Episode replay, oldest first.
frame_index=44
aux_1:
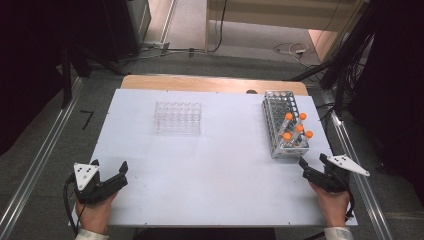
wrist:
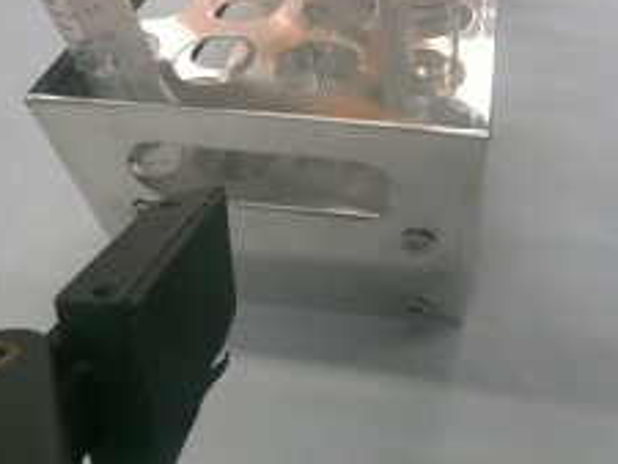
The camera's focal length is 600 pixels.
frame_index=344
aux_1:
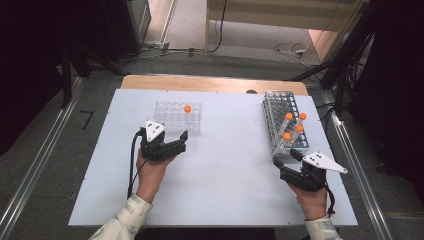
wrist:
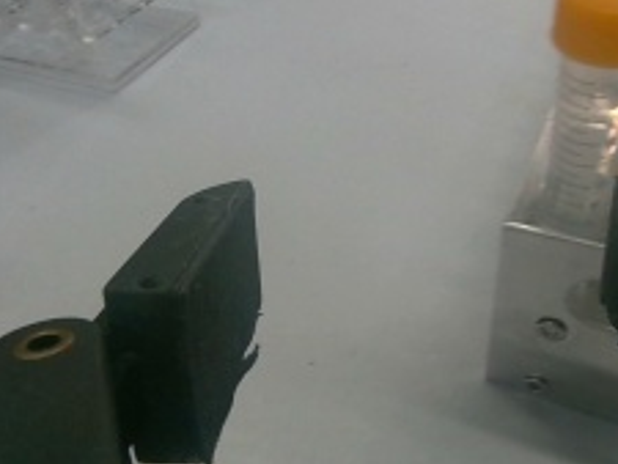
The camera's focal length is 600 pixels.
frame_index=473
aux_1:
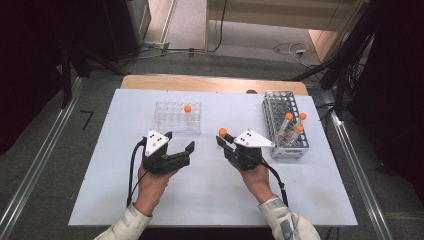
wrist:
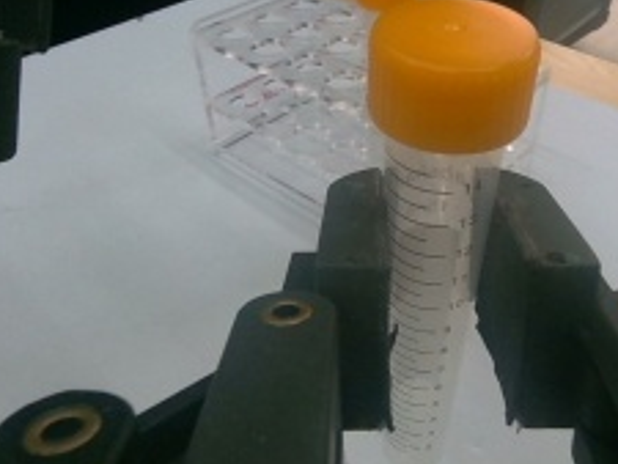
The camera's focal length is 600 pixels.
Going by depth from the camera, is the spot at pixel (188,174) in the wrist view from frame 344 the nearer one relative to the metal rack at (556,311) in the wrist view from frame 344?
No.
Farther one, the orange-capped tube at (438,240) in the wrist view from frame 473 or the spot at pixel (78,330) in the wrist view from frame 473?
spot at pixel (78,330) in the wrist view from frame 473
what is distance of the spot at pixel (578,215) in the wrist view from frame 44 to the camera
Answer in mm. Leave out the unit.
192
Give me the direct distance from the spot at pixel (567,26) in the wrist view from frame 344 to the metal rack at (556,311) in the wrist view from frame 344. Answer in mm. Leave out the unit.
77
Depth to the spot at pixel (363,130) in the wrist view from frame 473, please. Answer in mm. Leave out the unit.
249
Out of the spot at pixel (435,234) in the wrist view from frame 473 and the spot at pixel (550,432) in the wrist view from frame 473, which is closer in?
spot at pixel (435,234) in the wrist view from frame 473
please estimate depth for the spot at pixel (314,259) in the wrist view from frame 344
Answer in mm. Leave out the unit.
237
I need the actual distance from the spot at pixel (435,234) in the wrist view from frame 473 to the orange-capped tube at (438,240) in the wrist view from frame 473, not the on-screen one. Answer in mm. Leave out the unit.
1
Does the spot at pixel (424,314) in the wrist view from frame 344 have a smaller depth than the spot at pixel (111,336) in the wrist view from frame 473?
Yes.
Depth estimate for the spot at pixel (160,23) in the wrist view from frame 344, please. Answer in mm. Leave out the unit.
383
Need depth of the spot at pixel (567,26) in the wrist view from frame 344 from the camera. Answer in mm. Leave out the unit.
103
